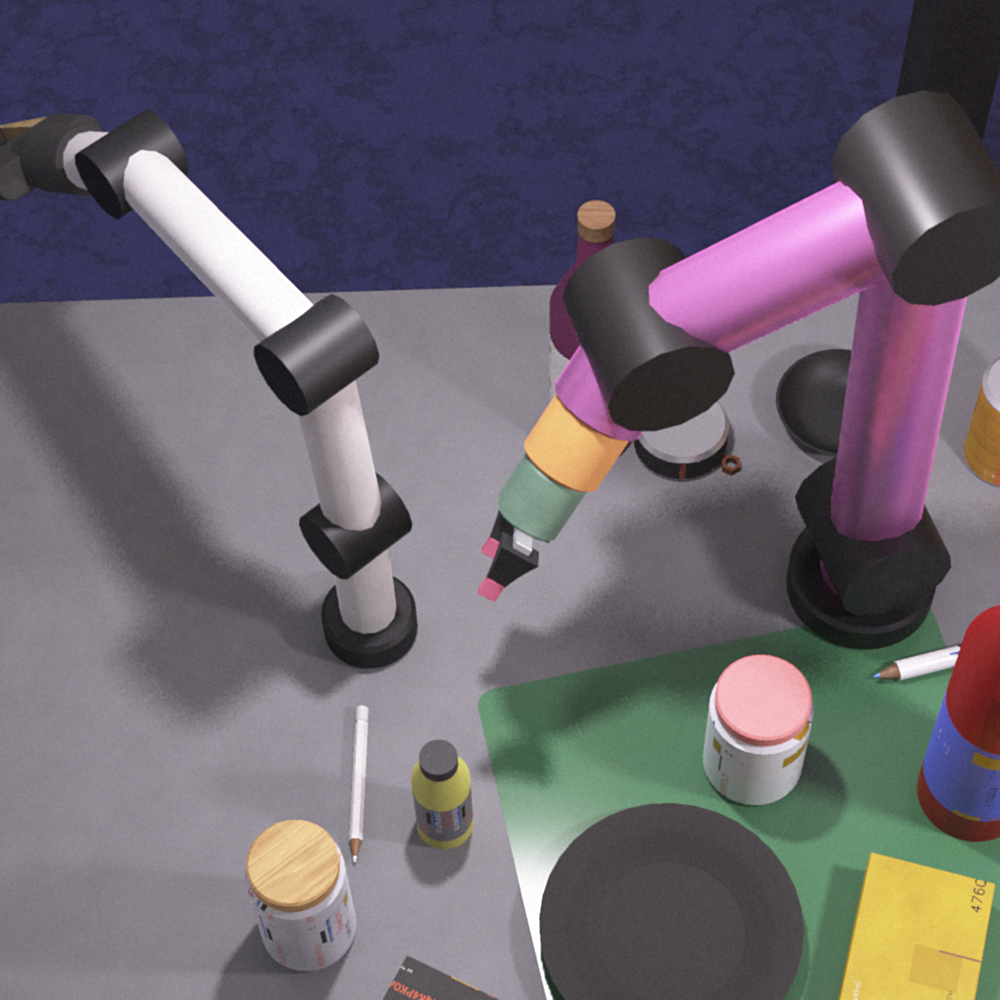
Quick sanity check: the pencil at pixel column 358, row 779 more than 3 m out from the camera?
Nope.
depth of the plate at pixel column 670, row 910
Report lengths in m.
1.68
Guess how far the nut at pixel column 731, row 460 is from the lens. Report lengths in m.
1.92
